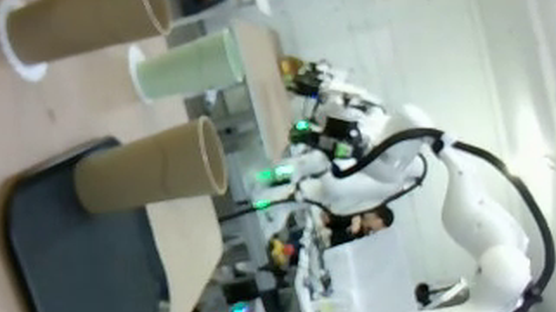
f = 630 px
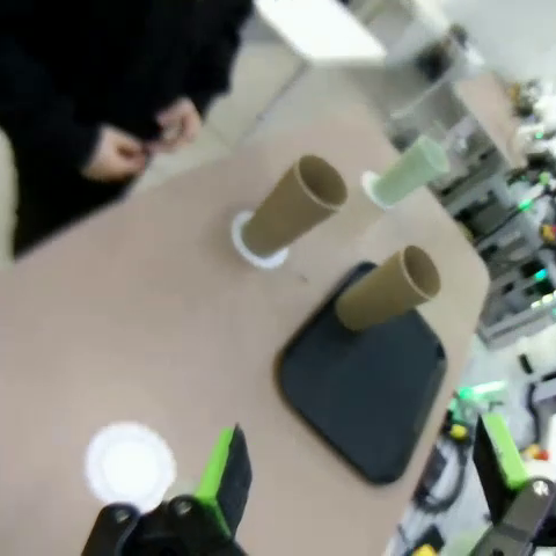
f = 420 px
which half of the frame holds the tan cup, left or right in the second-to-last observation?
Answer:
Left.
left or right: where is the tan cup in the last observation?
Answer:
Right.
